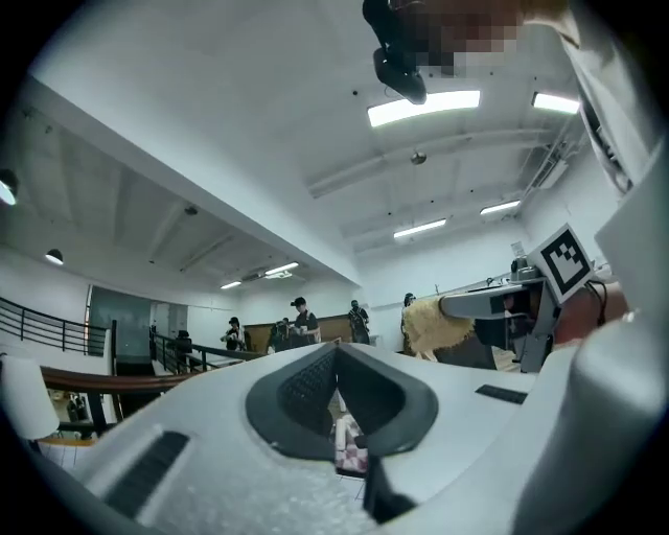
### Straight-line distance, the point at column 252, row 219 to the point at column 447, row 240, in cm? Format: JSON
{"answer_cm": 506.4}

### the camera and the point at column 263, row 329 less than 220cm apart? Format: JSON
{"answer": false}

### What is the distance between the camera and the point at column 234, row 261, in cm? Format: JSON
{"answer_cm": 453.8}

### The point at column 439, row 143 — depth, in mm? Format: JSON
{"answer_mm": 1919}

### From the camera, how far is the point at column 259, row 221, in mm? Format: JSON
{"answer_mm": 1348}

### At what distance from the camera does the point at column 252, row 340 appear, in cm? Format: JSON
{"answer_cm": 536.6}

